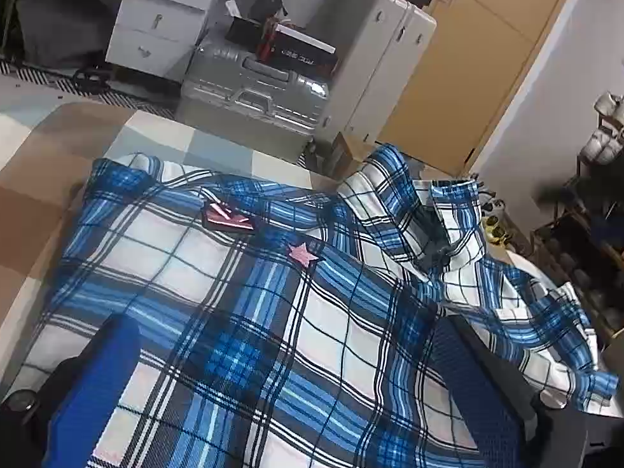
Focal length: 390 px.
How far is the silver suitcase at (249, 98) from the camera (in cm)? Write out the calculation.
True size ≈ 44.9 cm
Opposite edges: (186, 74), (316, 125)
Apparent size = √((316 - 186)² + (125 - 74)²) = 140 px
Depth = focal length · true size / apparent size = 390 · 44.9 / 140 = 125.1 cm
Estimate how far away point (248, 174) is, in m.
0.331
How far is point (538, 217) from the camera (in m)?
1.561
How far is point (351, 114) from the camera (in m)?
1.434
